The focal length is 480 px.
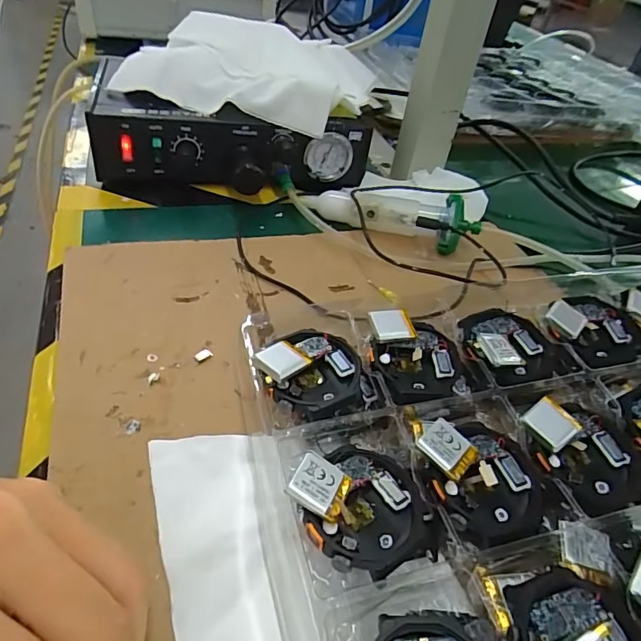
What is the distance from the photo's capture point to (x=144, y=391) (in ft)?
0.869

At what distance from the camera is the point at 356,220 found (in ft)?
1.347

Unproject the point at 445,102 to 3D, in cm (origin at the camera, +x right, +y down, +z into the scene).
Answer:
(11.3, -19.7, 43.2)

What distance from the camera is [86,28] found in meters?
0.685

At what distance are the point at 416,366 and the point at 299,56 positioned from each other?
1.083 feet

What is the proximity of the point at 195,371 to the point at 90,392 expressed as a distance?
55 mm

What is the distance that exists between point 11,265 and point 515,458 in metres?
1.748

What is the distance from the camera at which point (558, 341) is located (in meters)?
0.283

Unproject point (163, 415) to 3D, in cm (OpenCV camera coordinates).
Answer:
(-8.2, 5.0, 25.5)

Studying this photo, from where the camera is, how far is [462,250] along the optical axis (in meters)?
0.416

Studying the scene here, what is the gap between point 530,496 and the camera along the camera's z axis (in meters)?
0.217

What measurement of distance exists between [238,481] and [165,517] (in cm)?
3.5

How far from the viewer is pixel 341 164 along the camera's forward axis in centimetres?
45.1

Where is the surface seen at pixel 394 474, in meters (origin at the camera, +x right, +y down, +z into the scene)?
(0.033, 0.068, 0.213)

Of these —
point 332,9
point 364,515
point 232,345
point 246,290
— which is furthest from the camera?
point 332,9

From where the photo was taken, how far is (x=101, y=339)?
0.284 m

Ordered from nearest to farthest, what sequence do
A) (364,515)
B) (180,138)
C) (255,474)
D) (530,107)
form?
(364,515), (255,474), (180,138), (530,107)

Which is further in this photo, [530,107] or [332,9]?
[332,9]

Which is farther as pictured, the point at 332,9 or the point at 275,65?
the point at 332,9

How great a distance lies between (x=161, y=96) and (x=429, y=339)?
0.995ft

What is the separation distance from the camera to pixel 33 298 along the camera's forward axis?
1554 millimetres

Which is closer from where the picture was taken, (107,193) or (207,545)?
(207,545)

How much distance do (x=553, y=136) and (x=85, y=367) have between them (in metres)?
0.656
